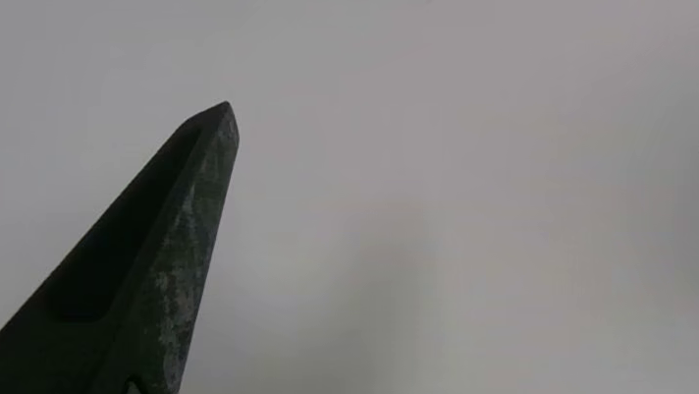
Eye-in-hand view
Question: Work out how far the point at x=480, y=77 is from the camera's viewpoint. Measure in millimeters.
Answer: 301 millimeters

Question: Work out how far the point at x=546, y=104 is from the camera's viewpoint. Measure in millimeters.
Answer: 288 millimeters

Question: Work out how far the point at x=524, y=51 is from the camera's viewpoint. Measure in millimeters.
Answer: 298 millimeters

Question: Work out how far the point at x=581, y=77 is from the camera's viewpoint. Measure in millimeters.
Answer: 288 millimeters

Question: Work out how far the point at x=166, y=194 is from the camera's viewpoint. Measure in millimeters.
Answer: 99 millimeters

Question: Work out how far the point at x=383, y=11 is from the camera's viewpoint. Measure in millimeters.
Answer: 325 millimeters

